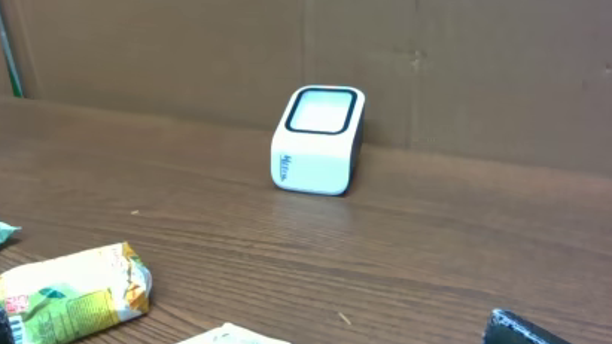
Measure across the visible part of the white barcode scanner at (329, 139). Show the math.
Actual size ≈ 9.5 cm
Edge pixels: (274, 134), (360, 143)
Apparent size = √((360 - 274)² + (143 - 134)²) = 86 px
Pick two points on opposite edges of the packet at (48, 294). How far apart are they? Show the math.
Actual size ≈ 6.5 cm
Edge pixels: (36, 264), (67, 343)
Apparent size = √((67 - 36)² + (343 - 264)²) = 85 px
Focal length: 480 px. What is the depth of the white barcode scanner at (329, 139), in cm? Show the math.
Distance = focal length × actual size / apparent size = 480 × 9.5 / 86 = 53.0 cm
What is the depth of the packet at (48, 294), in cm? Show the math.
Distance = focal length × actual size / apparent size = 480 × 6.5 / 85 = 36.7 cm
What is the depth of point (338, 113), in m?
0.550
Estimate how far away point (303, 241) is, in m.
0.458
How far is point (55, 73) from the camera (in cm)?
98.9
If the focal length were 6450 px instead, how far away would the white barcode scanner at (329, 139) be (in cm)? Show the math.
Distance = focal length × actual size / apparent size = 6450 × 9.5 / 86 = 712.5 cm
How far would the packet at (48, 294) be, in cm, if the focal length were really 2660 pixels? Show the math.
Distance = focal length × actual size / apparent size = 2660 × 6.5 / 85 = 203.4 cm
